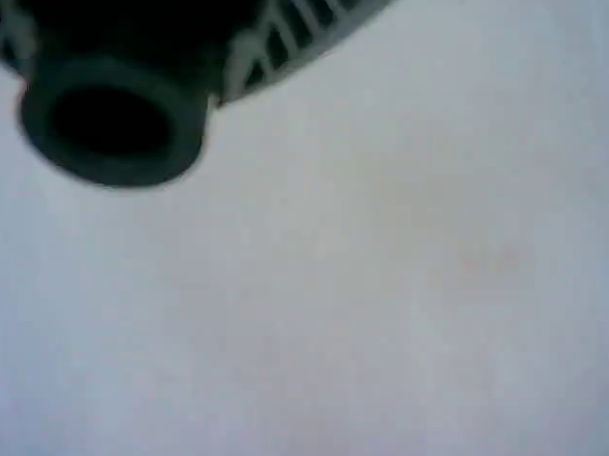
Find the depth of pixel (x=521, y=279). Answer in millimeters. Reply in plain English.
I'd say 186 mm.
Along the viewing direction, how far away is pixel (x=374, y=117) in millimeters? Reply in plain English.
197 mm, roughly.
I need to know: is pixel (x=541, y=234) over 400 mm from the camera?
nope
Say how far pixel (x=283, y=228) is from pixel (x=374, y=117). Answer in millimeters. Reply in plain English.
About 68 mm, straight-line.
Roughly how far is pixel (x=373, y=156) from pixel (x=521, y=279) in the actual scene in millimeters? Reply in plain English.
roughly 81 mm
